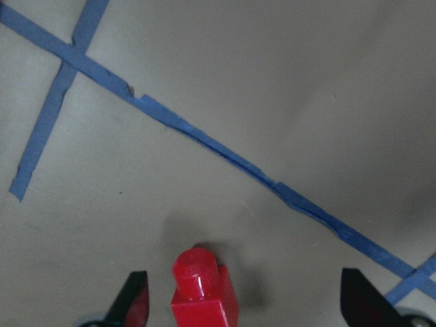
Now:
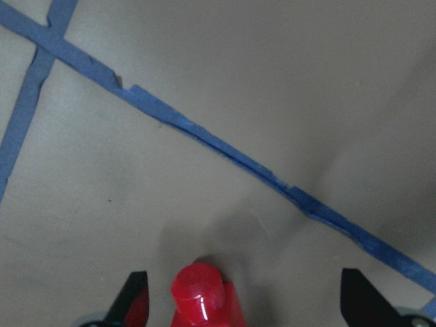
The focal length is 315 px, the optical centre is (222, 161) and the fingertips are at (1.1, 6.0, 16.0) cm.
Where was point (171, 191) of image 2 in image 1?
[174, 185]
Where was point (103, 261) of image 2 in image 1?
[113, 246]
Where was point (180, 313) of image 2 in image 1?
[179, 290]
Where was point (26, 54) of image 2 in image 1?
[53, 67]
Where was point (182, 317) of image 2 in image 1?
[182, 293]
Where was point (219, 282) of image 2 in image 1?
[214, 264]
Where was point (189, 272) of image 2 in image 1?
[188, 254]
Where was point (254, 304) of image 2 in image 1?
[245, 285]
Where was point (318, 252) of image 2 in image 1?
[300, 239]
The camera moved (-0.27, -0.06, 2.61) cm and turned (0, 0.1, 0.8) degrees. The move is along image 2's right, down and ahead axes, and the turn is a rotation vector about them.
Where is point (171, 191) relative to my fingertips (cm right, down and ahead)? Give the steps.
Same point in image 1: (174, 185)
Lens distortion: small
Without the rotation = (174, 185) rotated by (0, -0.1, -0.8) degrees = (174, 186)
Shift in y = 186 - 191 = -5 px, too small to triangulate
Depth by eye ≈ 16.2 cm
Right of the camera = (x - centre x) · depth / focal length = (171 - 222) · 16.2 / 315 = -2.6 cm
Down from the camera = (y - centre y) · depth / focal length = (191 - 161) · 16.2 / 315 = 1.5 cm
Offset = (right, down, depth) - fingertips = (-2.6, 1.5, 16.2) - (1.1, 6.0, 16.0) = (-3.7, -4.5, 0.2) cm
Would closing now pinch that exact spot? no
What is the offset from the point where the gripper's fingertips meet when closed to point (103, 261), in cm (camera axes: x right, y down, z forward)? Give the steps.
Same point in image 1: (113, 246)
Lens distortion: small
Without the rotation = (113, 246) rotated by (0, -0.1, -0.8) degrees = (114, 248)
Shift in y = 248 - 261 = -13 px
Pixels from centre = 248 - 161 = 87 px
Depth = (focal length · move down - pixels from centre · move ahead) / shift = (315 · (-0.06) - 87 · 2.61) / (-13) = (-18.9 - 227.07) / (-13) = -245.97 / (-13) = 18.9 cm
Right of the camera = (x - centre x) · depth / focal length = (103 - 222) · 18.9 / 315 = -7.1 cm
Down from the camera = (y - centre y) · depth / focal length = (261 - 161) · 18.9 / 315 = 6.0 cm
Offset = (right, down, depth) - fingertips = (-7.1, 6.0, 18.9) - (1.1, 6.0, 16.0) = (-8.2, 0.0, 2.9) cm
Would closing now pinch that exact spot? no
